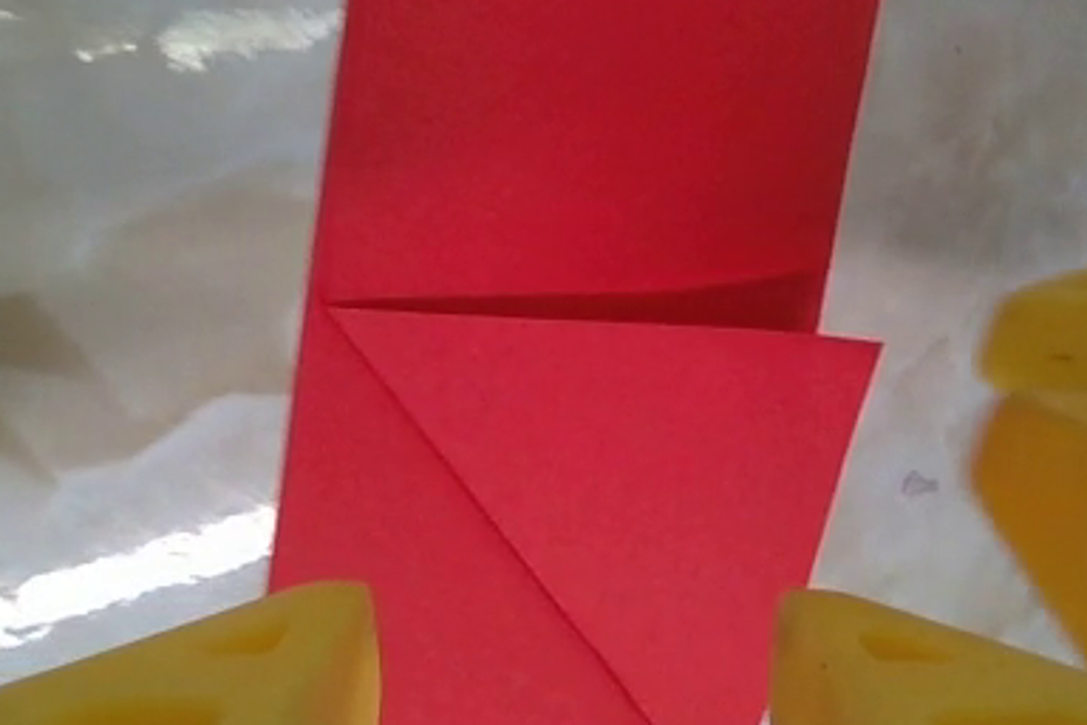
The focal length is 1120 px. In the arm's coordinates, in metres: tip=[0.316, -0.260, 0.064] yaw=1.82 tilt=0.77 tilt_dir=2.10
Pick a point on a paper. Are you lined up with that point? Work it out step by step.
Paper: pixel (576, 414)
Where the gripper would land if lowered straight down: (281, 444)
Offset right in the image: about 0.044 m
Offset up in the image: about -0.008 m, ignoring height (the point only appears above the landing spot because of the viewpoint)
Image right, in the arm's axes = (cos(yaw), sin(yaw)) = (cos(1.82), sin(1.82)) = (-0.247, 0.969)
Image up, in the arm's axes = (-sin(yaw), cos(yaw)) = (-0.969, -0.247)
Move = offset right * image right + offset up * image up = 0.044 * (-0.247, 0.969) + (-0.008) * (-0.969, -0.247) = (-0.003, 0.045) m
New position = tip + move = (0.316, -0.260) + (-0.003, 0.045) = (0.313, -0.215) m
Length of the move = sqrt((-0.003)^2 + 0.045^2) = 0.045 m
Lined up (within 0.02 m)? 0.045 >= 0.02, so no
